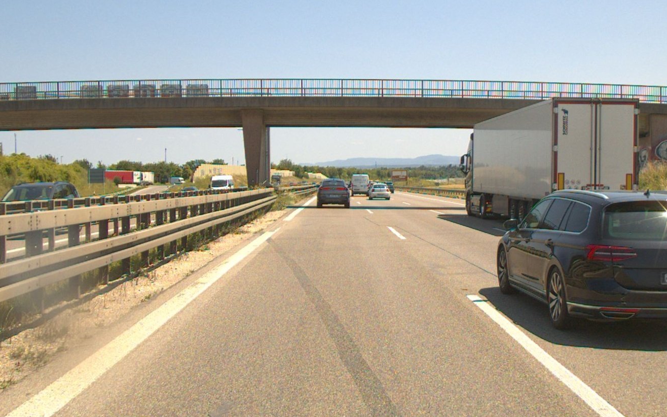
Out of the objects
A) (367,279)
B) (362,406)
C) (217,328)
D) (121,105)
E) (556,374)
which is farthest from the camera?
(121,105)

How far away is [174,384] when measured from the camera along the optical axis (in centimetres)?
645

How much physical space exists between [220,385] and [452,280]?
741 cm

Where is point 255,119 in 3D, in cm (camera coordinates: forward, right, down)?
(4931, -467, -509)

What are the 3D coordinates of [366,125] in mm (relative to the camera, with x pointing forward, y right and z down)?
(49561, 2032, -4812)

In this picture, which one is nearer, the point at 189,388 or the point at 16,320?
the point at 189,388

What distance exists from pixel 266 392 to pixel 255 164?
43.5 metres

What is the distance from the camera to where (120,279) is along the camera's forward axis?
43.7 ft

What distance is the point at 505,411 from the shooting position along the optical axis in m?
5.65

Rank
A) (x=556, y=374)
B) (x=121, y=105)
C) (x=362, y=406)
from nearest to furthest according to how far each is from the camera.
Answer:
(x=362, y=406) → (x=556, y=374) → (x=121, y=105)

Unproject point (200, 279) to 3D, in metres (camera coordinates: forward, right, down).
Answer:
(13.44, -2.16, 1.10)

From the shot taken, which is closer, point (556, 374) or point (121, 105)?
point (556, 374)

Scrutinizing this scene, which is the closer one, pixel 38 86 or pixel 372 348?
pixel 372 348

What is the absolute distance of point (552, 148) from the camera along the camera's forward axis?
941 inches

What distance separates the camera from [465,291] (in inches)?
471

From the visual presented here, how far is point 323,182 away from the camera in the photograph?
48.4 m

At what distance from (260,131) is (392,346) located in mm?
42048

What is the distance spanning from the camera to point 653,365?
23.3 feet

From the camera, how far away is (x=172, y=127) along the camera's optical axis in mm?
49587

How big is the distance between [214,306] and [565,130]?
595 inches

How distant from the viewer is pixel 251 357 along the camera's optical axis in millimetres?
7551

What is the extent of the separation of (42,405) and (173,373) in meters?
1.19

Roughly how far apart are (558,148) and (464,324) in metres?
15.5
